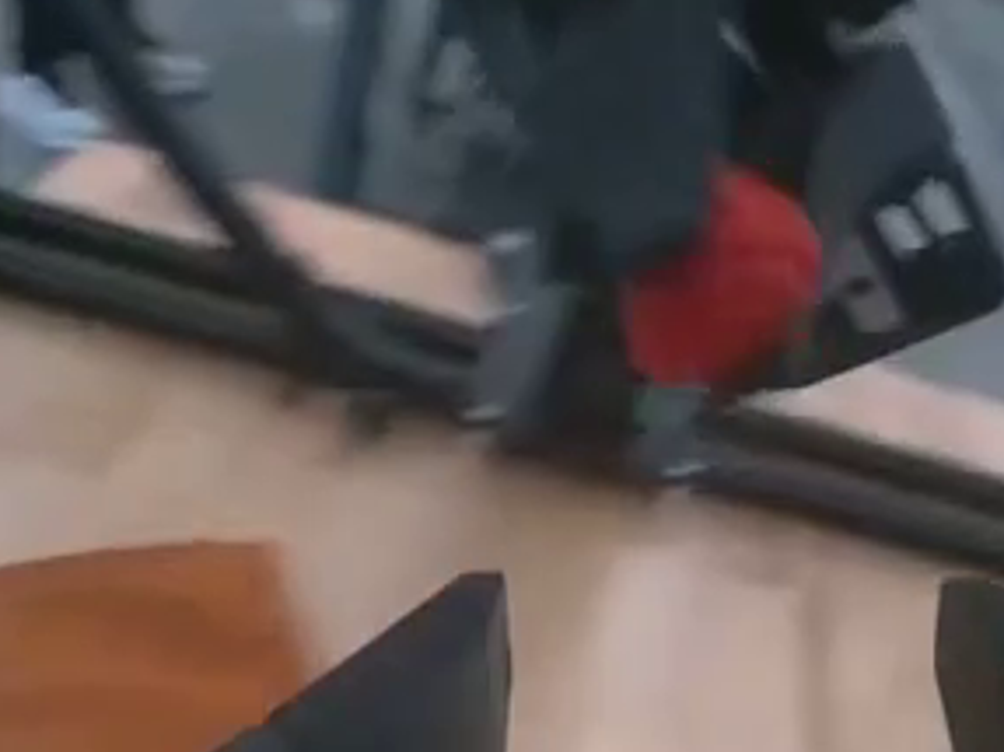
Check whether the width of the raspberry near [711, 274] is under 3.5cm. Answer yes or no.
yes
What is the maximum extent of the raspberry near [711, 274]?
3.0cm
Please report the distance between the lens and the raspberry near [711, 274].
14.7cm
